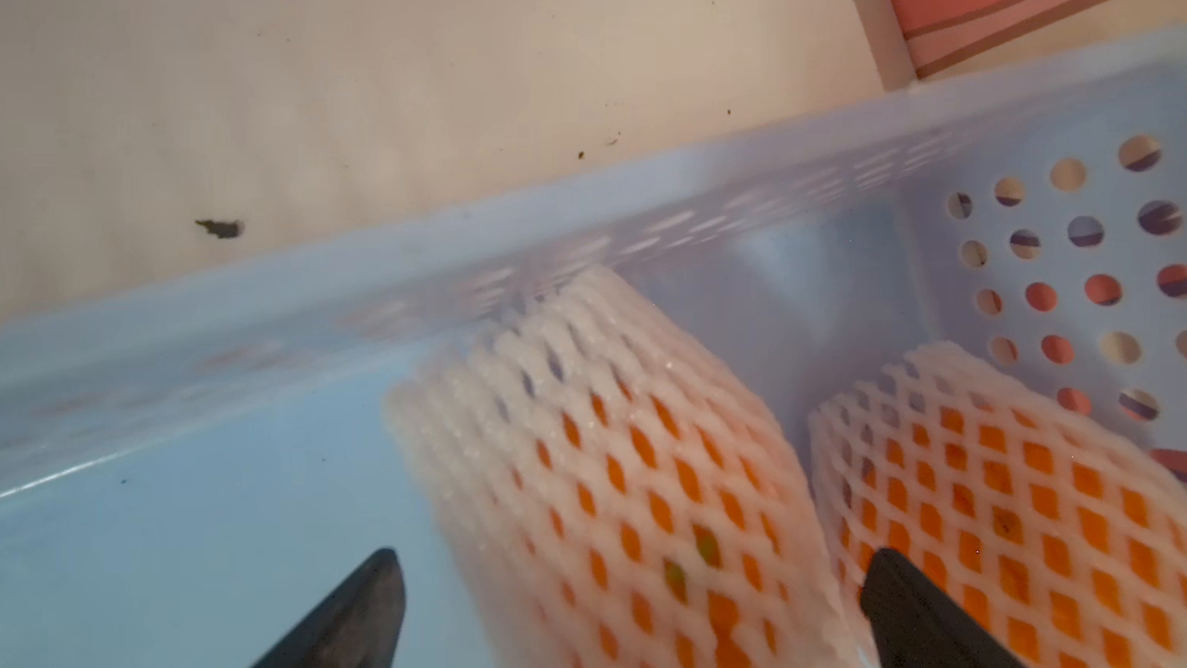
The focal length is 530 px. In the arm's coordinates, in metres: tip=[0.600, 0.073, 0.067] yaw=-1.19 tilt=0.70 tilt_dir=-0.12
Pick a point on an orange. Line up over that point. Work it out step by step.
Orange: pixel (729, 634)
Going straight down, the gripper lands at: (634, 580)
Offset right in the picture ≈ 0.009 m
Offset up in the picture ≈ -0.004 m
Picture right, in the arm's axes = (cos(yaw), sin(yaw)) = (cos(-1.19), sin(-1.19)) = (0.372, -0.928)
Picture up, in the arm's axes = (-sin(yaw), cos(yaw)) = (0.928, 0.372)
Move = offset right × picture right + offset up × picture up = 0.009 × (0.372, -0.928) + (-0.004) × (0.928, 0.372) = (0.000, -0.010) m
Target = tip + move = (0.600, 0.073) + (0.000, -0.010) = (0.600, 0.063) m
Distance to move = √(0.000² + (-0.010)²) = 0.010 m
Lined up before the move (within 0.02 m)? 0.010 < 0.02, so yes
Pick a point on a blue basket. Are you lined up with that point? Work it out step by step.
Blue basket: pixel (205, 343)
Going straight down, the gripper lands at: (634, 580)
Offset right in the picture ≈ -0.058 m
Offset up in the picture ≈ 0.038 m
Picture right, in the arm's axes = (cos(yaw), sin(yaw)) = (cos(-1.19), sin(-1.19)) = (0.372, -0.928)
Picture up, in the arm's axes = (-sin(yaw), cos(yaw)) = (0.928, 0.372)
Move = offset right × picture right + offset up × picture up = -0.058 × (0.372, -0.928) + 0.038 × (0.928, 0.372) = (0.014, 0.068) m
Target = tip + move = (0.600, 0.073) + (0.014, 0.068) = (0.614, 0.141) m
Distance to move = √(0.014² + 0.068²) = 0.069 m
Lined up (within 0.02 m)? 0.069 ≥ 0.02, so no
